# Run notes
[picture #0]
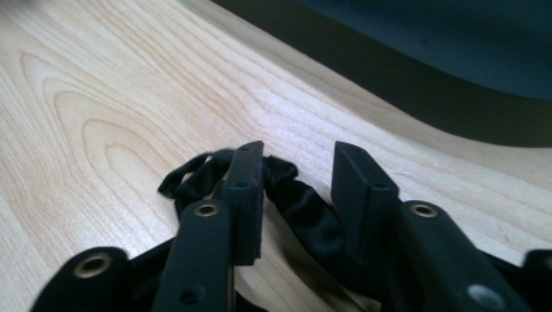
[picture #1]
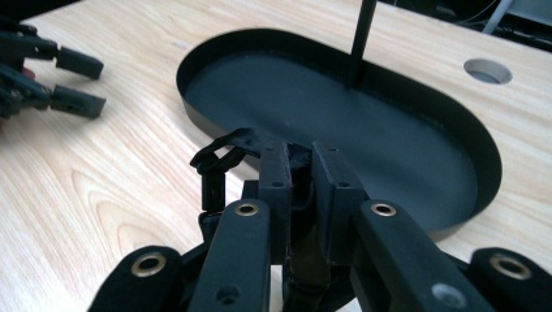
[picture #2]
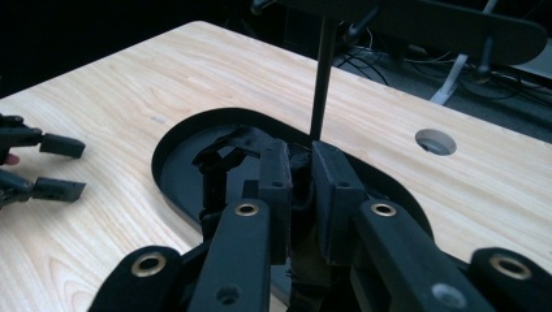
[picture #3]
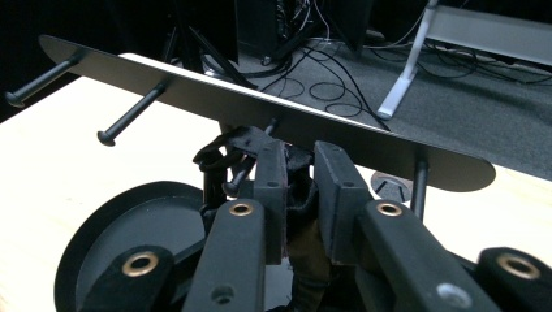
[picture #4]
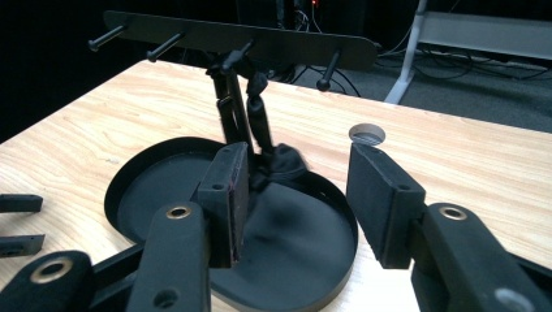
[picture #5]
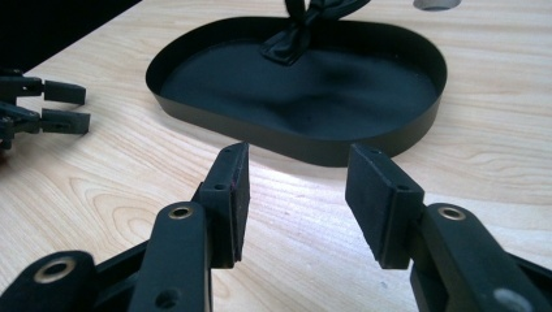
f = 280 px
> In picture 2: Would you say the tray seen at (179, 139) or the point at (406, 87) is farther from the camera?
point at (406, 87)
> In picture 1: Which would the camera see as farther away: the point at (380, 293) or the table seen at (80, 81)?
table seen at (80, 81)
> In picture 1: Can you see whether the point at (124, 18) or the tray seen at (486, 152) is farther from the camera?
point at (124, 18)
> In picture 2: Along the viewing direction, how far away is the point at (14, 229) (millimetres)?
276
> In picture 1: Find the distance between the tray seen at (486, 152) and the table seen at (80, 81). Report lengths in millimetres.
405
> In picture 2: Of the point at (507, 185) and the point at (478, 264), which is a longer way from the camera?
point at (507, 185)
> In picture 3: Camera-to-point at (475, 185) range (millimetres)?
113
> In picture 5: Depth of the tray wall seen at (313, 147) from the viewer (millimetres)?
196
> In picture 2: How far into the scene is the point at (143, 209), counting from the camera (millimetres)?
291
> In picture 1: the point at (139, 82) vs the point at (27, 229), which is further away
point at (139, 82)
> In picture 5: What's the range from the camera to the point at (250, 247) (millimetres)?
182
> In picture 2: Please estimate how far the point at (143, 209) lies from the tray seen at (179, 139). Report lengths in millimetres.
96
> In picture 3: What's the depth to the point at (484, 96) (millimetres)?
1434
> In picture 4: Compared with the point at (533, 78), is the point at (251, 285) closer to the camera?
Yes.
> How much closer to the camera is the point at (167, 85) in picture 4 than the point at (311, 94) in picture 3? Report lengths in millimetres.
929
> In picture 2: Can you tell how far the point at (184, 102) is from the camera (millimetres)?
421
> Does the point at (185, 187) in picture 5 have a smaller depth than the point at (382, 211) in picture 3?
No.
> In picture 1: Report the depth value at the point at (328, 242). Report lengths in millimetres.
81
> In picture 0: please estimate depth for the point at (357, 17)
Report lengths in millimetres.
157
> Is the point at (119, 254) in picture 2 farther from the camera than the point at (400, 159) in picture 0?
Yes.
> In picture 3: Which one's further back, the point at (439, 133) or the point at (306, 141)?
point at (439, 133)
